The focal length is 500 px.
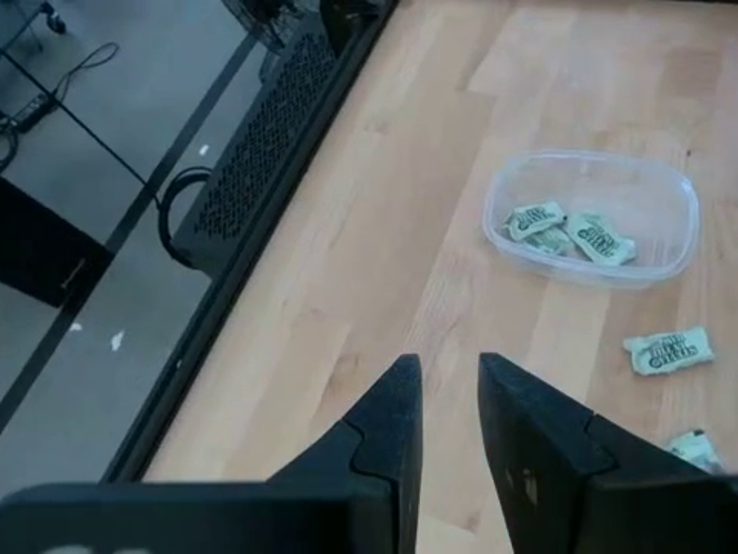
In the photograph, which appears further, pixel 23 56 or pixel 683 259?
pixel 23 56

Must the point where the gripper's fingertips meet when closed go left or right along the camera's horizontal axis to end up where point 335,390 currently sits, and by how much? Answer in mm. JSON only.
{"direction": "left", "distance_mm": 42}

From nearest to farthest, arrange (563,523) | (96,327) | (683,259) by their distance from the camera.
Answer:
(563,523)
(683,259)
(96,327)

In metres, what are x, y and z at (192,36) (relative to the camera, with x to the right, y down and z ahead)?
(-0.737, -1.012, 2.144)

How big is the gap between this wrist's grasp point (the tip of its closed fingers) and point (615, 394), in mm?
285

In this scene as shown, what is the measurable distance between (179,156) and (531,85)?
1.60 meters

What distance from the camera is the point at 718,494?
0.04m

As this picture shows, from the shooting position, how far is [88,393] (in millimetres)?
1465

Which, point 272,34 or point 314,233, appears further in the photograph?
point 272,34

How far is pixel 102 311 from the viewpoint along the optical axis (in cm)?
158.8

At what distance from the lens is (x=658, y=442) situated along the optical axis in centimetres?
31.8

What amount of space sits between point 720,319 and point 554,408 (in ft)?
1.15

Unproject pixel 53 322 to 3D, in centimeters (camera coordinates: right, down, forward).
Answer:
(-99.0, 14.3, 161.5)

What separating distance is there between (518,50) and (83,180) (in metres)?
1.84

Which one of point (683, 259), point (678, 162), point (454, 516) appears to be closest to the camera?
point (454, 516)

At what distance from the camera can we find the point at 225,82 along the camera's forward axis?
194.9cm

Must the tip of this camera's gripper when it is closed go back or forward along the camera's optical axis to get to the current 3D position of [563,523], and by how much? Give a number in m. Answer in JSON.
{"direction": "back", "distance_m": 0.047}

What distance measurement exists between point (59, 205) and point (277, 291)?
5.823ft

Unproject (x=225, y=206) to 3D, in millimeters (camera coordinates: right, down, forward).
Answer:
(-248, -121, 882)

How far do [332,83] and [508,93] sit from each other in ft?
0.60

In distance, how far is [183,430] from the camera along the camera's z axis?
412 millimetres

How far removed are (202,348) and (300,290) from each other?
96 millimetres

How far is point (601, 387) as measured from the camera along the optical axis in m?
0.34

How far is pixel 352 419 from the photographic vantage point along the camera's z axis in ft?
0.24

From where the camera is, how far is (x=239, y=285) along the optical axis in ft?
1.50

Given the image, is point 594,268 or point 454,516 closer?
point 454,516

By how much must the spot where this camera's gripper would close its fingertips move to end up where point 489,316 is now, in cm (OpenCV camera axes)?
(7.9, 1.1, 27.9)
